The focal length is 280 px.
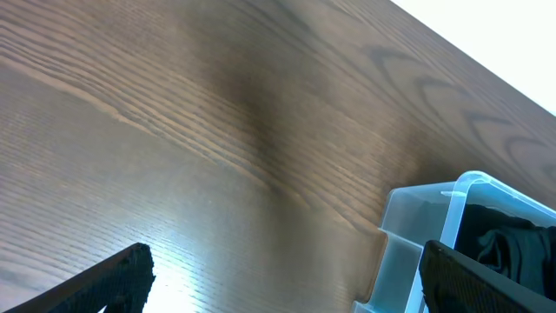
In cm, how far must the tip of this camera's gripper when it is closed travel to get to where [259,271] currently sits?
28.5

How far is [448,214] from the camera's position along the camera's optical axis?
284 millimetres

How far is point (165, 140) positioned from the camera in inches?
13.31

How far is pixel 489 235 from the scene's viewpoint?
0.282 meters

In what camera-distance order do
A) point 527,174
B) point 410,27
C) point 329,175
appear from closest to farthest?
point 329,175
point 410,27
point 527,174

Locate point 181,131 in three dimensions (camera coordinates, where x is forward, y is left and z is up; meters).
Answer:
(0.344, 0.120, 0.031)

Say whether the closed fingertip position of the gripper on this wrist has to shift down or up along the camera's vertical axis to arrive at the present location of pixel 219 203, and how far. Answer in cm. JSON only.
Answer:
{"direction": "down", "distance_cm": 2.4}

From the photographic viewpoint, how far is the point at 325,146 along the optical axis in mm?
396

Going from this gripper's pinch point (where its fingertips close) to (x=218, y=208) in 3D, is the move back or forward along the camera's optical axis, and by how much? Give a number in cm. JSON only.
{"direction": "forward", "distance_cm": 25.4}

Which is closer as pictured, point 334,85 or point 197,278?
point 197,278

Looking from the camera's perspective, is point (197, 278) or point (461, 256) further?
point (197, 278)

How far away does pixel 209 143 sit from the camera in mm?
352

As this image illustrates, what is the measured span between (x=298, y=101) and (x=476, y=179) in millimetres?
228

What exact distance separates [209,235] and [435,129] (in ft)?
1.247

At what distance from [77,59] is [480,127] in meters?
0.601

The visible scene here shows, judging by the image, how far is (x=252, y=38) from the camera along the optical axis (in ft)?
1.247

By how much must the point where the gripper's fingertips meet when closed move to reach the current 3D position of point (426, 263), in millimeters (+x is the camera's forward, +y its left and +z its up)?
(-10, -46, 1)

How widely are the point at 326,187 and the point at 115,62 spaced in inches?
12.10

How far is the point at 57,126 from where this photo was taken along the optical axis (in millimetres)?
308

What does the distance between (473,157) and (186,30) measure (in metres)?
0.485

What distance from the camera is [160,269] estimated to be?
32.5cm

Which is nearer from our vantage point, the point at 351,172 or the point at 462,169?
the point at 351,172

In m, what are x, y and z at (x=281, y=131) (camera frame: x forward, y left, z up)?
(0.380, -0.002, 0.034)

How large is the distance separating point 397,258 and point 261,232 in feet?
0.613

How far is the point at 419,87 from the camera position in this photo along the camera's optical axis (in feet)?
1.478

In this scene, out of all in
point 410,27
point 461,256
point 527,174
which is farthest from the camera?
point 527,174

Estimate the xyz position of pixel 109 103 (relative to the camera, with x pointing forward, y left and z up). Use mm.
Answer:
(325, 198, 63)
